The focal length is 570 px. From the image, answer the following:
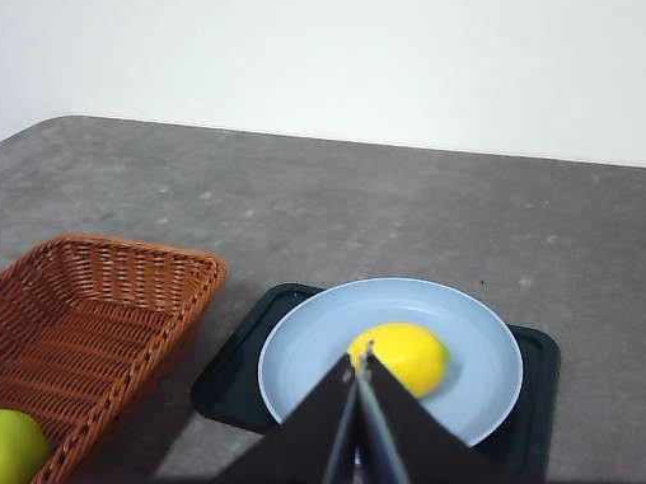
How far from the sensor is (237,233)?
0.657m

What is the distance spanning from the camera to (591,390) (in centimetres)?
42.5

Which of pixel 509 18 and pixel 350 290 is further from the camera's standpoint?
pixel 509 18

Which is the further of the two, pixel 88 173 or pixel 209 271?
pixel 88 173

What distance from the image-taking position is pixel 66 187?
783 mm

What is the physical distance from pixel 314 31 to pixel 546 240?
41.6cm

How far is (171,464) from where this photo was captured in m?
0.407

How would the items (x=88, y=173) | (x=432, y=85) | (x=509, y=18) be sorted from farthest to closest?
(x=88, y=173) > (x=432, y=85) > (x=509, y=18)

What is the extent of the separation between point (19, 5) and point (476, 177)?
29.65 inches

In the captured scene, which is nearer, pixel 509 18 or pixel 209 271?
pixel 209 271

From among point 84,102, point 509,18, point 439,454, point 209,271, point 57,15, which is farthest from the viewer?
point 84,102

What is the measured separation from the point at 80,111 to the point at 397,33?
57.2cm

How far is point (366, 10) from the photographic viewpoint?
0.737 m

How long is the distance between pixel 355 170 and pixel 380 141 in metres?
0.094

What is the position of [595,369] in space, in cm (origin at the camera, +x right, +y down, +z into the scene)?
(21.6, 10.1, 44.2)

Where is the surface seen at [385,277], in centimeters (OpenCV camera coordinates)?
(6.3, 3.5, 56.5)

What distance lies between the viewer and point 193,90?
35.49 inches

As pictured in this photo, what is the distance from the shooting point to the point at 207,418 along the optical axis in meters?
0.437

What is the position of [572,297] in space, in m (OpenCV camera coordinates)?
(0.229, 0.051, 0.514)

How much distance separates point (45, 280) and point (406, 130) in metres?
0.495

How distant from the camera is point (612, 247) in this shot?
0.571 m

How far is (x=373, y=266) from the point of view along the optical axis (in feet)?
1.907

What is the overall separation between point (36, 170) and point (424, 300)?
2.004 ft
